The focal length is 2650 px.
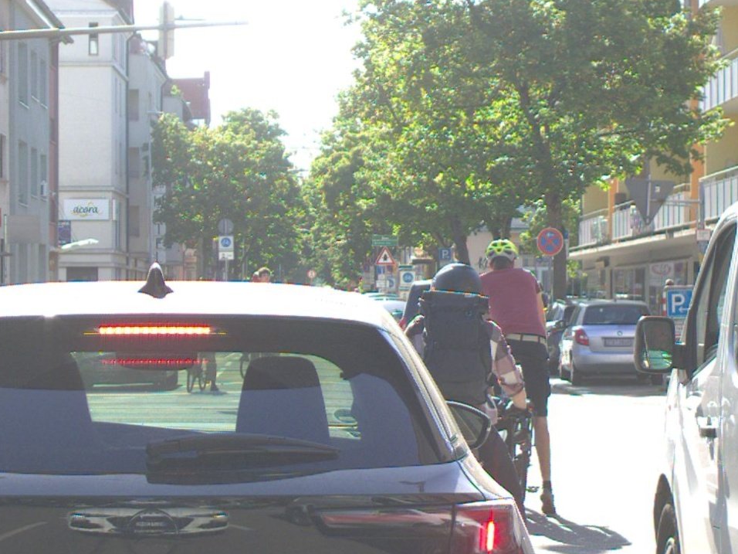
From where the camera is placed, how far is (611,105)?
56.1 meters

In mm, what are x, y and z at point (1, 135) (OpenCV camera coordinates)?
(-9362, -3568, 67200)

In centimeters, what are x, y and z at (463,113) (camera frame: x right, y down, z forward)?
(214, -364, 5983)

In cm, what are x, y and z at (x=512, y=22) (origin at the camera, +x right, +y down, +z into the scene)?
(301, -529, 5550)

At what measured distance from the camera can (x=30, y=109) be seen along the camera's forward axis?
7316 centimetres

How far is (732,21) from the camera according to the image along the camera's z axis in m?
58.5

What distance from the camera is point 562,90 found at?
58679 millimetres

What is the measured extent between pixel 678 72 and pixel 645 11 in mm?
3322

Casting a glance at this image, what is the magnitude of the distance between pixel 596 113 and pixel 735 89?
1111cm

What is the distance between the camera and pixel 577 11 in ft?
175

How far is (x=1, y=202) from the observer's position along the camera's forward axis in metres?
67.0

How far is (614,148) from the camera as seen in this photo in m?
58.8

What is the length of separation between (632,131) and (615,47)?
7.87m

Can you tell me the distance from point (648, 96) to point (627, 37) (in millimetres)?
1374

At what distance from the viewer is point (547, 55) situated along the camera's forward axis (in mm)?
53911

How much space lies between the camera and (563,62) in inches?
2131
